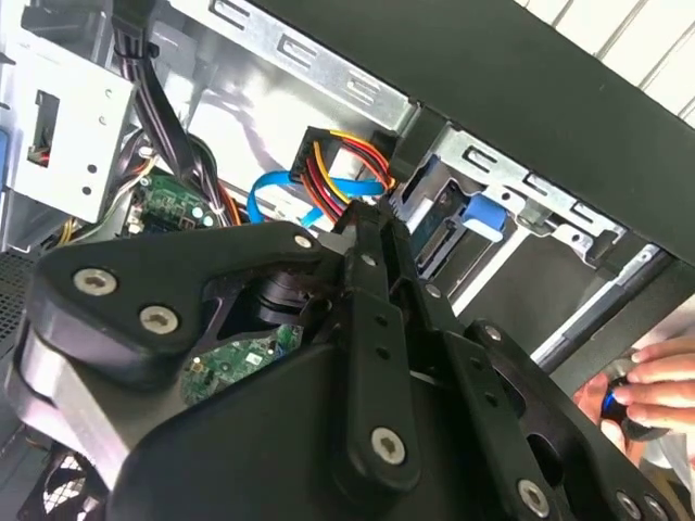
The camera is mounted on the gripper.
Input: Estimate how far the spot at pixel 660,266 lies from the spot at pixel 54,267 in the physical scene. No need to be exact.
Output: ~192 millimetres
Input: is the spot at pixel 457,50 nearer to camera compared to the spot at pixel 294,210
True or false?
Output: true
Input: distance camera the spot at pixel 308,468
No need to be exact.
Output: ~62 millimetres
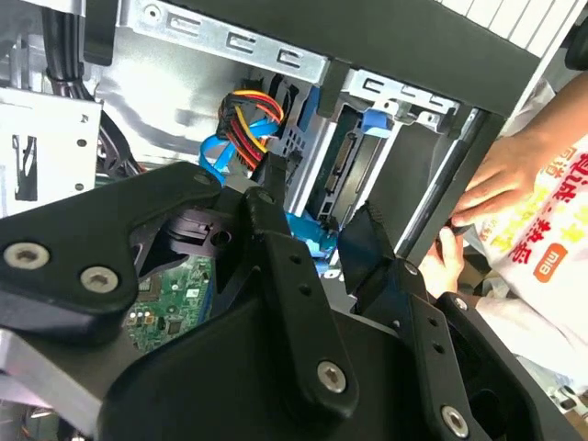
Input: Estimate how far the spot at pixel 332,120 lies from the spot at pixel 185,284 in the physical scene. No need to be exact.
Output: ~270 millimetres
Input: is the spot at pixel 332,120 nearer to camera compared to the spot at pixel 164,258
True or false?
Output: false
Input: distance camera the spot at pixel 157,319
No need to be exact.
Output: ~409 millimetres
